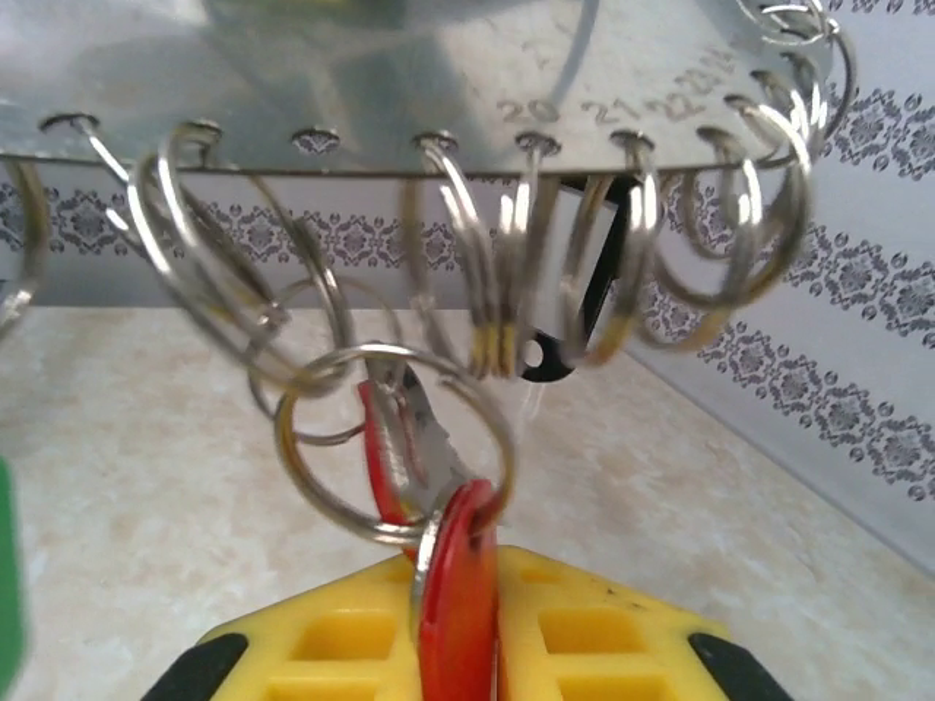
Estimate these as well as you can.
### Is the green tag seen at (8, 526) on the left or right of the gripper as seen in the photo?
left

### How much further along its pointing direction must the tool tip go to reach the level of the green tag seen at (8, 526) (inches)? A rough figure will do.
8

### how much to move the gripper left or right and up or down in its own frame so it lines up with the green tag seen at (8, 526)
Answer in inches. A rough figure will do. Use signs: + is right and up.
(-11, -7)

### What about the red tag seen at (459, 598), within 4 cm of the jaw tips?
yep

